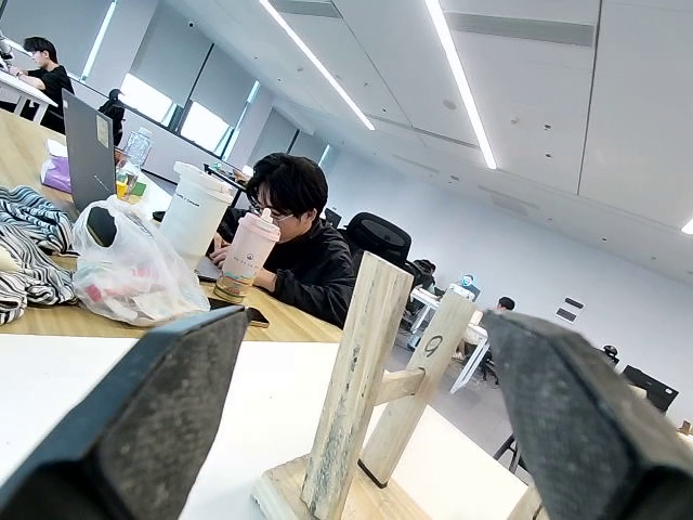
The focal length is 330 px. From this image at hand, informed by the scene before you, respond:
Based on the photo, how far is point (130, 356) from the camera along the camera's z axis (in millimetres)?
59

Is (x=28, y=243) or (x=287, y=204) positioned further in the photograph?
(x=287, y=204)

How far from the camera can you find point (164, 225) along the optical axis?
0.605 m

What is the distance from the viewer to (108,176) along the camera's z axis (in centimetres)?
58.7

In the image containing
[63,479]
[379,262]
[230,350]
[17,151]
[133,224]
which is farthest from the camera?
[17,151]

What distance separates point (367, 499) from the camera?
31.3 centimetres

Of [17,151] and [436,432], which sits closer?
[436,432]

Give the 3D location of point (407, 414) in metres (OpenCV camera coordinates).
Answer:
(0.052, 0.132, 0.337)

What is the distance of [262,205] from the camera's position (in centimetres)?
91.4

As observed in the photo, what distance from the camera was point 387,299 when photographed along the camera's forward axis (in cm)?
22.0

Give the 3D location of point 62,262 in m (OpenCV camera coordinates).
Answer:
(-0.427, -0.034, 0.474)

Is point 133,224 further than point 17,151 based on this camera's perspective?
No

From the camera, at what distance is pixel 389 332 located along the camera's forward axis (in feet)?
0.740

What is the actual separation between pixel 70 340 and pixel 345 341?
29.7 centimetres

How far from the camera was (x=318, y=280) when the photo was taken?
0.965 m

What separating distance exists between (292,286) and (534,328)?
0.815m

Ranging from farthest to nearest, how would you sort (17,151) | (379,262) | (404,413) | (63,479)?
(17,151) → (404,413) → (379,262) → (63,479)

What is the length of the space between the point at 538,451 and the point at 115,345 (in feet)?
1.391

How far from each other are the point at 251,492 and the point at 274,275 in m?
0.628

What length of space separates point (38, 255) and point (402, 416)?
19.64 inches

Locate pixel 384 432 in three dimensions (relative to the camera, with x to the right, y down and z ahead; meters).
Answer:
(0.029, 0.154, 0.345)

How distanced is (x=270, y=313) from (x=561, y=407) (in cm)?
71.5

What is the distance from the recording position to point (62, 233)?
0.482 metres
